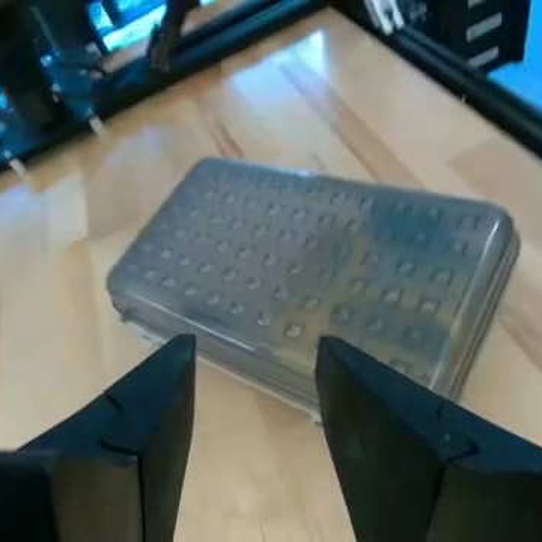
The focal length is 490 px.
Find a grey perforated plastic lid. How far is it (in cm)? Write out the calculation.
Pixel: (277, 258)
Edges: (122, 258), (487, 319)
Size in pixels = √((487 − 122)² + (319 − 258)²) = 370 px
Actual size ≈ 19.3 cm
Distance from the camera = focal length × actual size / size in pixels = 490 × 19.3 / 370 = 25.6 cm
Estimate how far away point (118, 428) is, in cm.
6.5
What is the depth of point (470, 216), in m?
0.222
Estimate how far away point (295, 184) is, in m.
0.273
